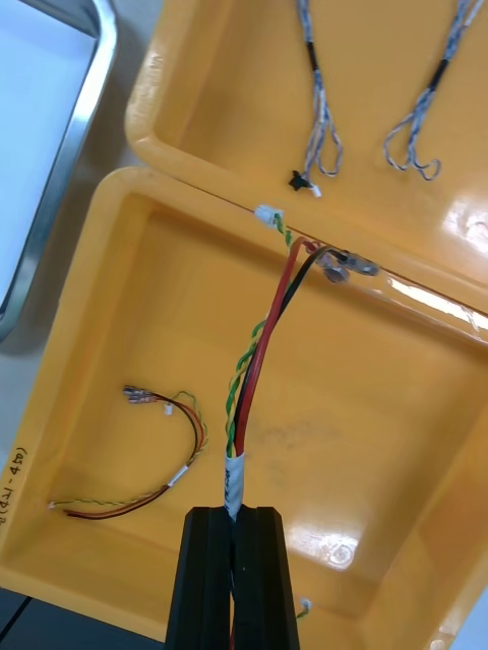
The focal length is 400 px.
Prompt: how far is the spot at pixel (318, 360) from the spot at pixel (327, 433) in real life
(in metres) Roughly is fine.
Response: Somewhere around 0.06 metres.

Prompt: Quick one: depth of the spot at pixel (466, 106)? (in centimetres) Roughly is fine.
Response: Close to 28 centimetres.

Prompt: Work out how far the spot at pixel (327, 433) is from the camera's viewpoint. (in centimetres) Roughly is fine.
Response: Maybe 33 centimetres.

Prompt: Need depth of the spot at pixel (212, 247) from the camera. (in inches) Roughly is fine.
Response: Roughly 12 inches.

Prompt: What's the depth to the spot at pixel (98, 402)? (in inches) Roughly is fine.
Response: Looks like 13 inches.

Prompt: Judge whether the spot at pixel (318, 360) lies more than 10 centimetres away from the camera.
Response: yes

